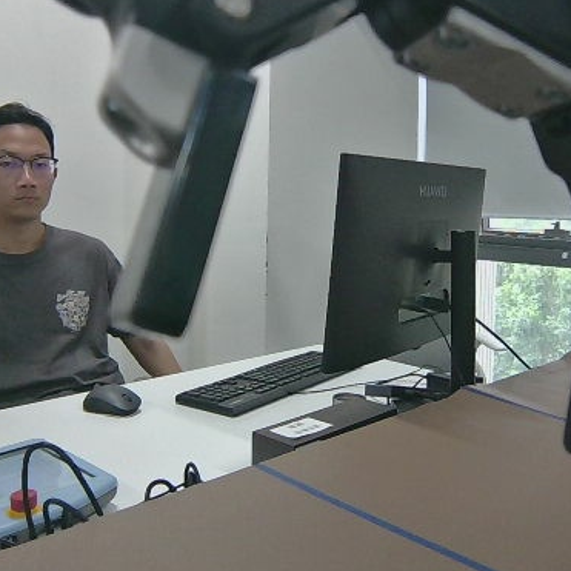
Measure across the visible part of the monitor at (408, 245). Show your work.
True span ≈ 31.3 cm
Opposite edges: (399, 352), (416, 162)
Apparent span = sqrt((416 - 399)^2 + (352 - 162)^2) = 191 px
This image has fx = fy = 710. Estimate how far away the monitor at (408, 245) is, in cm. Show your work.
Depth = focal length * true span / apparent span = 710 * 31.3 / 191 = 116.4 cm
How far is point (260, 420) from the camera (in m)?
1.210
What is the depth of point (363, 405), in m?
1.095
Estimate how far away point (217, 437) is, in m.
1.127
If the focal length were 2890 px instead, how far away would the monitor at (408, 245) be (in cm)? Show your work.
Depth = focal length * true span / apparent span = 2890 * 31.3 / 191 = 473.6 cm
